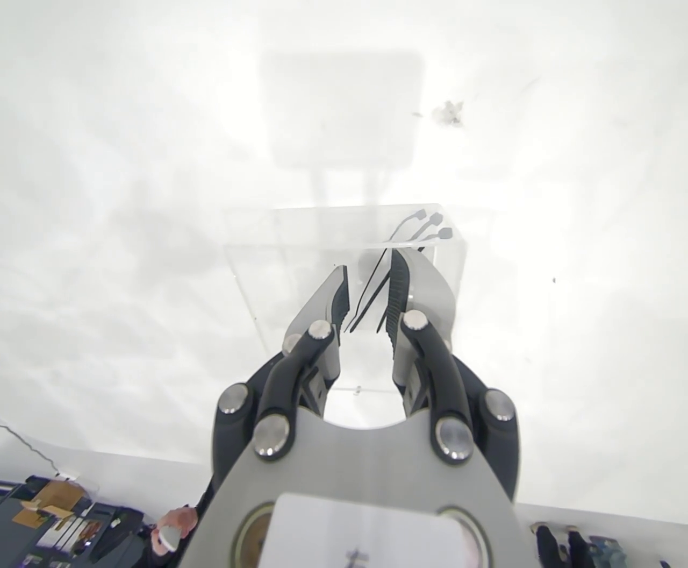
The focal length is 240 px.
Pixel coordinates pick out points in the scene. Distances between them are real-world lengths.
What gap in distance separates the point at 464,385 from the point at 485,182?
8.7 centimetres

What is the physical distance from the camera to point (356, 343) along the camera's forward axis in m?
0.173

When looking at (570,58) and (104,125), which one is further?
(104,125)

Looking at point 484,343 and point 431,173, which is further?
point 484,343

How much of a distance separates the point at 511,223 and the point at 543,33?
0.231 feet

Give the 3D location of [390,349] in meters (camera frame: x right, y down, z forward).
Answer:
(0.019, 0.061, 0.173)

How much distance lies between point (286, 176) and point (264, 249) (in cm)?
4.6

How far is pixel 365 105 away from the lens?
99 mm

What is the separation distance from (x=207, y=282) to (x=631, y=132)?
0.747 feet

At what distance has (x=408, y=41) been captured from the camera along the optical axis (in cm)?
8.8

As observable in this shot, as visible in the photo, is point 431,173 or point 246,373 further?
point 246,373

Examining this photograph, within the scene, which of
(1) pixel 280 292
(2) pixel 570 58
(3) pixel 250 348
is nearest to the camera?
(2) pixel 570 58

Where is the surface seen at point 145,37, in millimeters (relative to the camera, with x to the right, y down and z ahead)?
(-87, -91, 95)

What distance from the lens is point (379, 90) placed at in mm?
96

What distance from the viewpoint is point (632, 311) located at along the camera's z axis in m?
0.138

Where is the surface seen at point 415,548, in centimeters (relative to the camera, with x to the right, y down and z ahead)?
(0.9, 5.1, 4.3)

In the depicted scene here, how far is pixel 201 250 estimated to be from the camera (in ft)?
0.473

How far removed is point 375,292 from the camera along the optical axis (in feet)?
0.485

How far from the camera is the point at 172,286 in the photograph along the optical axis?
6.34 inches

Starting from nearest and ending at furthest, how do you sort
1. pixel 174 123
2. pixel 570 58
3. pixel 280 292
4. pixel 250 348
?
pixel 570 58 → pixel 174 123 → pixel 280 292 → pixel 250 348

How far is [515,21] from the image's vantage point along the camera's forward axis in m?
0.083

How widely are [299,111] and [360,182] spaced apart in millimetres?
39

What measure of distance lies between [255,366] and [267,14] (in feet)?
0.703
